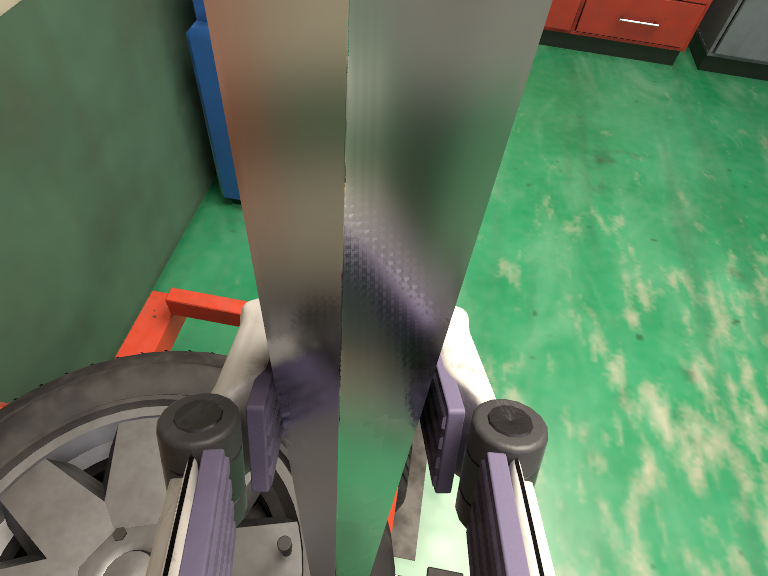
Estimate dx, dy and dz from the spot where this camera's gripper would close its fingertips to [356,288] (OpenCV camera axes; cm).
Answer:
(0.4, -2.1, -6.8)

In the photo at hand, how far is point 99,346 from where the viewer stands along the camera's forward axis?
1.539 meters

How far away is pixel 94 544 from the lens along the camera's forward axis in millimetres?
581

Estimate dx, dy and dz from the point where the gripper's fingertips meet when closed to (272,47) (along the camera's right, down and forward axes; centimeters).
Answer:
(-0.3, -4.2, -8.8)

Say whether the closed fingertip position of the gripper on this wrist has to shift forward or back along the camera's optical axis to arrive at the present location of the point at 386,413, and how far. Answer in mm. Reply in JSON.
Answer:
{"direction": "back", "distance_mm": 32}

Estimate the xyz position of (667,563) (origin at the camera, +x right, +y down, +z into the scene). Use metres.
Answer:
(0.750, 0.728, 1.392)

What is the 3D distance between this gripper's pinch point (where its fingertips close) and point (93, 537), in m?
0.606

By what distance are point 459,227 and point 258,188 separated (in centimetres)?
2.5

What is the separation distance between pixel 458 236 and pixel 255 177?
1.01 inches

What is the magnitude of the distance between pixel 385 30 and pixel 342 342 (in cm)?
4.5

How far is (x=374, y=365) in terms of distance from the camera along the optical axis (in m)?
0.085

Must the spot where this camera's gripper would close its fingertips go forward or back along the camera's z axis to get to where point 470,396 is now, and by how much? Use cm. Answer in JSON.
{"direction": "back", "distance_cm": 2.4}

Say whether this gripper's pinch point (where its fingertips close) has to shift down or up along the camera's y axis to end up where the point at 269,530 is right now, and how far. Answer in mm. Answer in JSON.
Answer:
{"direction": "down", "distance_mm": 254}

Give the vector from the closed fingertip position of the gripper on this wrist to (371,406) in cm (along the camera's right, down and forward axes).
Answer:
(0.5, 0.1, -3.7)

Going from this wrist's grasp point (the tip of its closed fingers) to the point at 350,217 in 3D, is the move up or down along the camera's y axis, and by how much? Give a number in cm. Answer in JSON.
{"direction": "up", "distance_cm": 2.8}

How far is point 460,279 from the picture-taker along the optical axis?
0.074m

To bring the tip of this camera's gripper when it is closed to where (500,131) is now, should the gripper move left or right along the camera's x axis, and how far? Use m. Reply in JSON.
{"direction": "right", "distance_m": 0.019}

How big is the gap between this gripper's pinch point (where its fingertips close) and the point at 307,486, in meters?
0.043

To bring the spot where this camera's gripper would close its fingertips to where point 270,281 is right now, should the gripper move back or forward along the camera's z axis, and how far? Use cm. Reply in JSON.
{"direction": "back", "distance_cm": 5.6}

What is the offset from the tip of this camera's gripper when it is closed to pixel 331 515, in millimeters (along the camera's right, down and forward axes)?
(-8, 46, 19)
